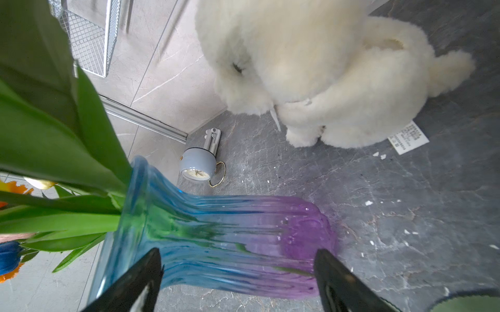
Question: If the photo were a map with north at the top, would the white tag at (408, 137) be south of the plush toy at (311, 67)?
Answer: Yes.

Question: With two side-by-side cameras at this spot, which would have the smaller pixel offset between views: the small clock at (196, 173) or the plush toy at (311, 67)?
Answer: The small clock.

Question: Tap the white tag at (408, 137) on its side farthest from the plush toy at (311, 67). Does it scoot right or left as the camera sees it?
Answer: Left.

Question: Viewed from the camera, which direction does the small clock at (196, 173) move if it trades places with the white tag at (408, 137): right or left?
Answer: Right.

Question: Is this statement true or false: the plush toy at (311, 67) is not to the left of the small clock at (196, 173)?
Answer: True.

